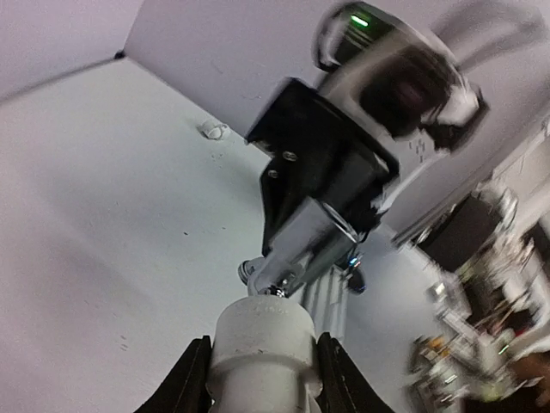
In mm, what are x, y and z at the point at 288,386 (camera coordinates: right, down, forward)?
(6, 51, 69)

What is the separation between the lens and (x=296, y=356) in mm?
76

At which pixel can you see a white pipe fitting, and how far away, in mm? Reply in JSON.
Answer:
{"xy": [262, 344], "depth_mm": 77}

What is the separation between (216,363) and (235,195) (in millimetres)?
542

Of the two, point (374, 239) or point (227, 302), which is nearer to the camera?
point (227, 302)

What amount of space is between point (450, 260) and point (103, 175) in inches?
65.08

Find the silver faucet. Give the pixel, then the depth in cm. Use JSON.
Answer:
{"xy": [305, 245], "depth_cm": 15.7}

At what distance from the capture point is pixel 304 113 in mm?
168

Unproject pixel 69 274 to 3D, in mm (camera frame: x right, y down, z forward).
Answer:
(-264, 96, 320)

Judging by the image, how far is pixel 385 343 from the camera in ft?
1.832

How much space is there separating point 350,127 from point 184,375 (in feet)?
0.510

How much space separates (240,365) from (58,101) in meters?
0.644

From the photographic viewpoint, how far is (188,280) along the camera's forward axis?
16.77 inches

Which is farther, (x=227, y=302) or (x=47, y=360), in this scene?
(x=227, y=302)

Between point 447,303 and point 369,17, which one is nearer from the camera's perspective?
point 369,17

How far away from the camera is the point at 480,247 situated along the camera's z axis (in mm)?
1415

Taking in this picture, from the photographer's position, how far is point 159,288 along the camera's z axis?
389mm

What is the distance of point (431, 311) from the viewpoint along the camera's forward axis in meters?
0.754

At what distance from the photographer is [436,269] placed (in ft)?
3.160
